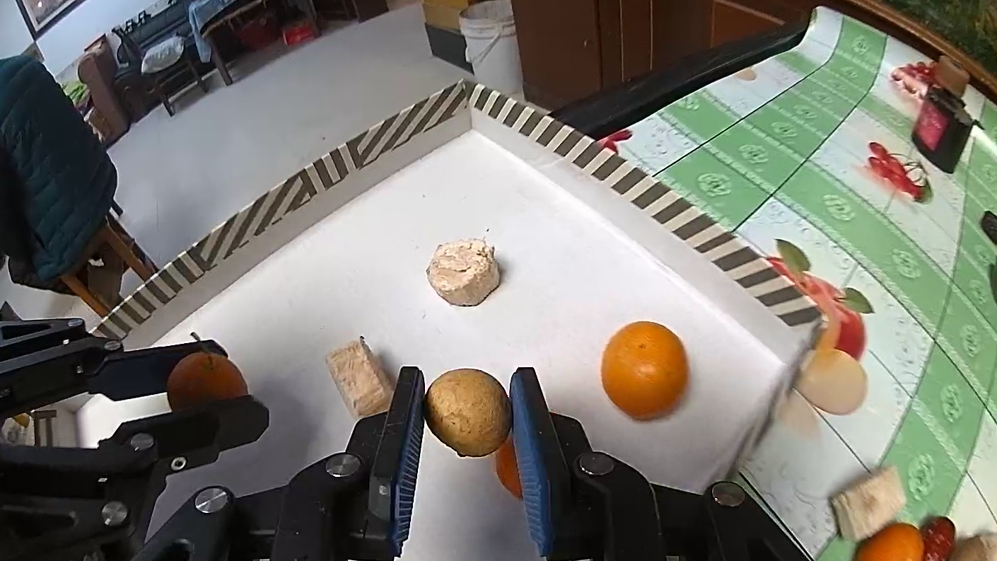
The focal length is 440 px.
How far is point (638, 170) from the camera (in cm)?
17.5
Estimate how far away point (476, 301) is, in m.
0.189
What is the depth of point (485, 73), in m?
1.737
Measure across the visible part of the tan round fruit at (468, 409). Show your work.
Physical size ≈ 2.4 cm
Opposite edges: (468, 368), (468, 456)
Size in the image = 456 - 368 = 88 px
